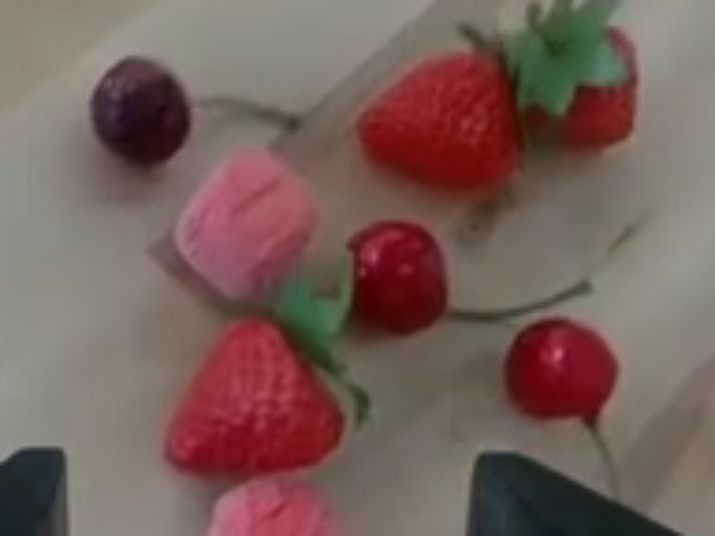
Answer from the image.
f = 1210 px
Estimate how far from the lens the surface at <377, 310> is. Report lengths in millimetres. 265 millimetres
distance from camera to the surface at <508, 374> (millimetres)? 281 millimetres
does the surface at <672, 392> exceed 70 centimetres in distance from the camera no
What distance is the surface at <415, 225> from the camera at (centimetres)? 29.5 centimetres
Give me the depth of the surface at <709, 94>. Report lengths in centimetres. 34.7 centimetres
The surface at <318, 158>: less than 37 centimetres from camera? yes
